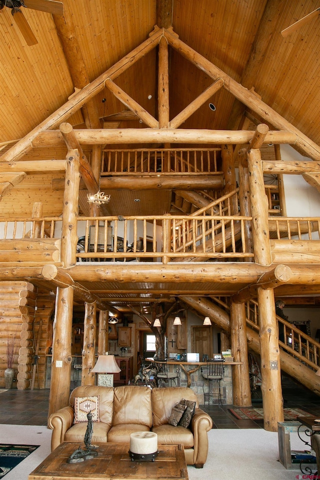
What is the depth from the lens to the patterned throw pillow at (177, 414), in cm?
532.0
